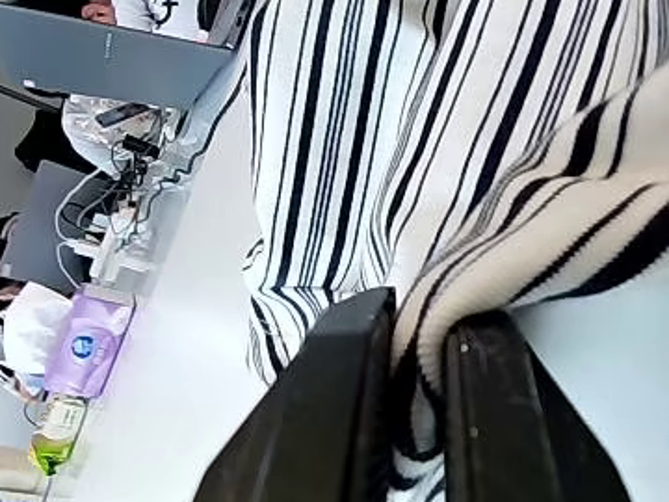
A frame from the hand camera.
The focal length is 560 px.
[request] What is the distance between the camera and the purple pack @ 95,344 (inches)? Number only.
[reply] 32.4
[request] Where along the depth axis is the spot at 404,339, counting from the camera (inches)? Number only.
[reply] 3.0
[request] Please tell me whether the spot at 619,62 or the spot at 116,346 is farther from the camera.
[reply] spot at 116,346
